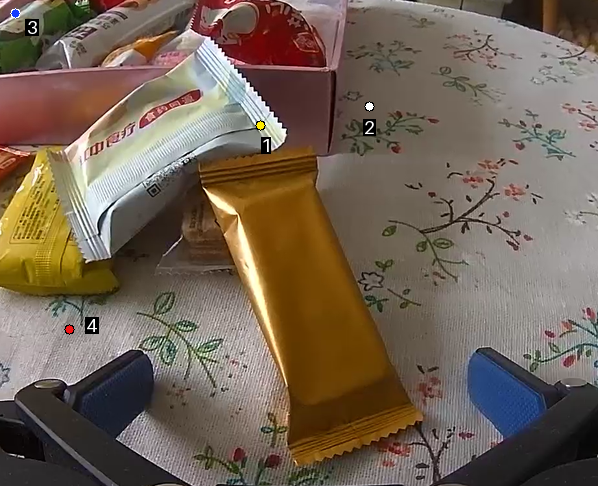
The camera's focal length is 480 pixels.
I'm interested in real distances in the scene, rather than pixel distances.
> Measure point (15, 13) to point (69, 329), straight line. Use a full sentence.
Measured point to point, point (15, 13) and point (69, 329) are 23.7 cm apart.
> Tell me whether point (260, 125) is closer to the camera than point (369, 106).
yes
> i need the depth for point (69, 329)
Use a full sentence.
The estimated depth of point (69, 329) from the camera is 16.1 cm.
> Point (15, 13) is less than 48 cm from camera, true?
yes
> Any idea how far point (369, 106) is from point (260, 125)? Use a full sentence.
In the real scene, point (369, 106) and point (260, 125) are separated by 9.3 cm, point to point.
